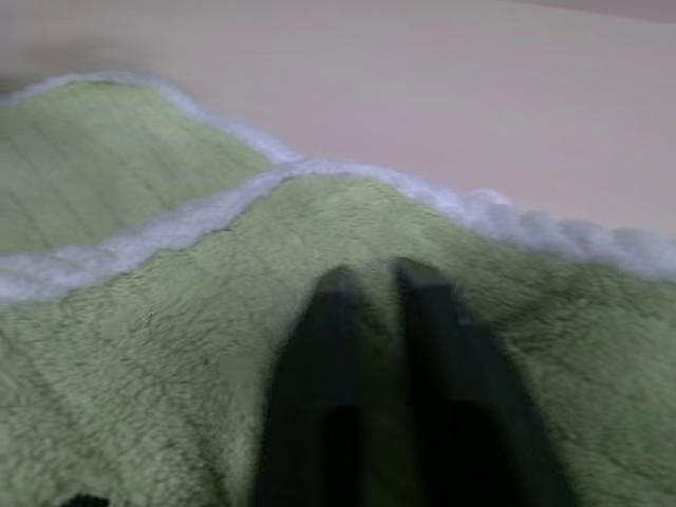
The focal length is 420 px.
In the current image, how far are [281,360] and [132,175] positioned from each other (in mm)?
109

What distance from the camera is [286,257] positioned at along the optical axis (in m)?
0.107

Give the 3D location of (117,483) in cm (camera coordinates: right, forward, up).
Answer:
(-3.5, 6.8, -3.8)

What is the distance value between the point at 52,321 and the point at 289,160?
0.284 feet

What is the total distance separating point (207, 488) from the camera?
0.222 ft

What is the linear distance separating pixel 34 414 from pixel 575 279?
11.0 cm

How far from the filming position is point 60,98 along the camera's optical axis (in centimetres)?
18.5

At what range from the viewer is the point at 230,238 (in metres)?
0.111

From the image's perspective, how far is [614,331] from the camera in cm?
7.8

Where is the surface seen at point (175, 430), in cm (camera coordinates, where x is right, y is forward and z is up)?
(-2.8, 7.4, -3.2)

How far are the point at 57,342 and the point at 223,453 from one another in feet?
0.142

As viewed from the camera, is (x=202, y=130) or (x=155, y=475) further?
(x=202, y=130)

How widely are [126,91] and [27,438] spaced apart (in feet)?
0.543

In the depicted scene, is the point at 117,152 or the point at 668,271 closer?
the point at 668,271

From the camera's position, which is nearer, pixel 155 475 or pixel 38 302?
pixel 155 475

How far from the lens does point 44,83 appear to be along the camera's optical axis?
0.202 meters

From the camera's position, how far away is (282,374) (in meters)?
0.064

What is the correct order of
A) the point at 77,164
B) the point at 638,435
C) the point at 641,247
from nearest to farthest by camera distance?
the point at 638,435, the point at 641,247, the point at 77,164

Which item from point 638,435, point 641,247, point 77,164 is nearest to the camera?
point 638,435

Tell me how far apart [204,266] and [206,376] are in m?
0.031

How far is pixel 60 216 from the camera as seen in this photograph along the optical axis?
0.126 metres

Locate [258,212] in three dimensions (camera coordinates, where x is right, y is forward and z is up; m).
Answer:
(-0.021, 0.119, 0.012)

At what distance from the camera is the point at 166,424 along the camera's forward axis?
0.075 metres
